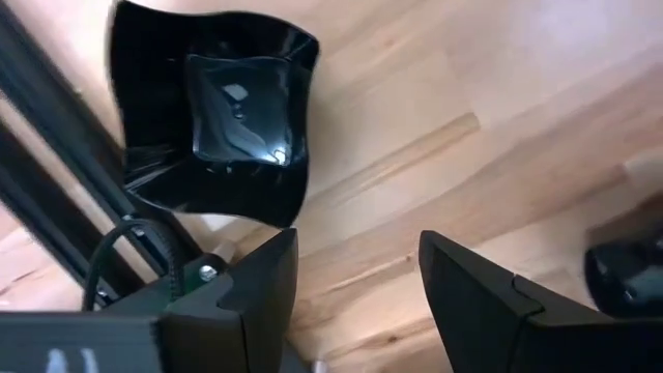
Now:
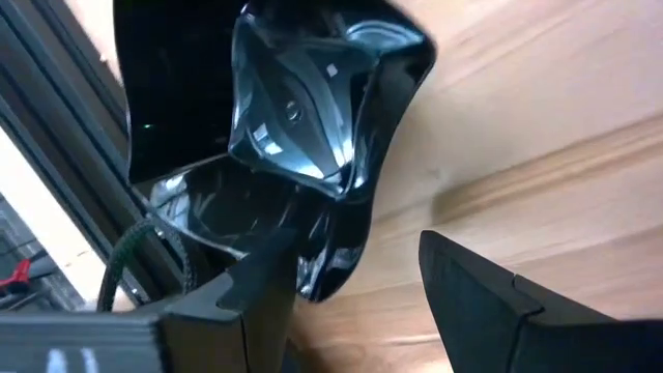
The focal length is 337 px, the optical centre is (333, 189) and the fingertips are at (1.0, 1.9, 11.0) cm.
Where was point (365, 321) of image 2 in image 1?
[308, 278]
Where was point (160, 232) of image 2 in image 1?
[138, 230]
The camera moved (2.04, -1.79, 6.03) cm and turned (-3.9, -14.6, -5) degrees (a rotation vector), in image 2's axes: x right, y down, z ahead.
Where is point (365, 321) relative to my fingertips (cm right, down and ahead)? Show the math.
In image 1: (308, 278)
Lens distortion: small
Corrected for the turn = (308, 278) rotated by (3.9, 14.6, 5) degrees = (388, 256)
Parallax in y = 256 - 321 = -65 px
Pixels from centre = 256 - 189 = 67 px
Depth = (focal length · move down - pixels from centre · move ahead) / parallax = (337 · (-1.79) - 67 · 6.03) / (-65) = (-603.23 - 404.01) / (-65) = -1007.24 / (-65) = 15.5 cm
Right of the camera = (x - centre x) · depth / focal length = (365 - 333) · 15.5 / 337 = 1.5 cm
Down from the camera = (y - centre y) · depth / focal length = (321 - 189) · 15.5 / 337 = 6.1 cm
From the fingertips = (right, down, depth) - fingertips = (1.5, 6.1, 15.5) - (1.0, 1.9, 11.0) = (0.5, 4.2, 4.5) cm
If I closed now, would that point be between the fingertips? no
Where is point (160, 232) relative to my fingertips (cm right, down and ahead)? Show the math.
In image 1: (138, 230)
Lens distortion: small
Corrected for the turn = (138, 230) rotated by (3.9, 14.6, 5) degrees = (239, 192)
Parallax in x = 239 - 160 = 79 px
Pixels from centre = 239 - 333 = -94 px
Depth = (focal length · move right - pixels from centre · move ahead) / parallax = (337 · 2.04 - (-94) · 6.03) / 79 = (687.48 - (-566.82)) / 79 = 1254.3 / 79 = 15.9 cm
Right of the camera = (x - centre x) · depth / focal length = (160 - 333) · 15.9 / 337 = -8.2 cm
Down from the camera = (y - centre y) · depth / focal length = (232 - 189) · 15.9 / 337 = 2.0 cm
From the fingertips = (right, down, depth) - fingertips = (-8.2, 2.0, 15.9) - (1.0, 1.9, 11.0) = (-9.2, 0.1, 4.9) cm
If I closed now, would that point be between the fingertips? no
